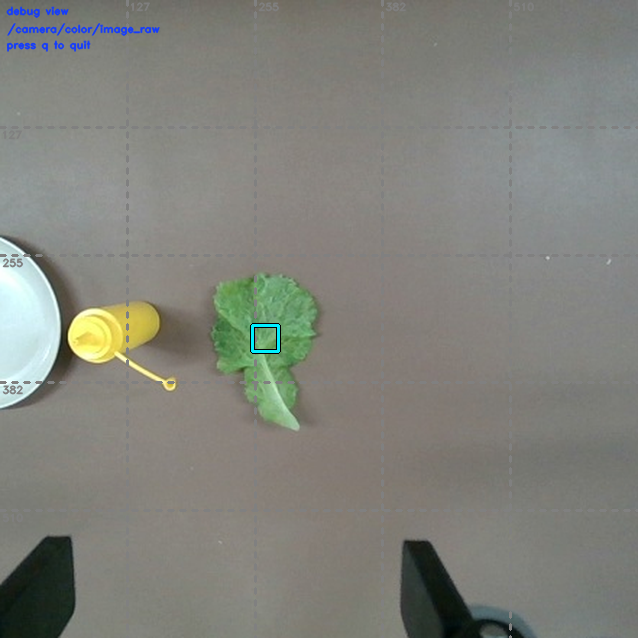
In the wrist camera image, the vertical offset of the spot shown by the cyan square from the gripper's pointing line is twenty millimetres up.
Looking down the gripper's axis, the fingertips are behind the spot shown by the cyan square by four hundred thirty-nine millimetres.
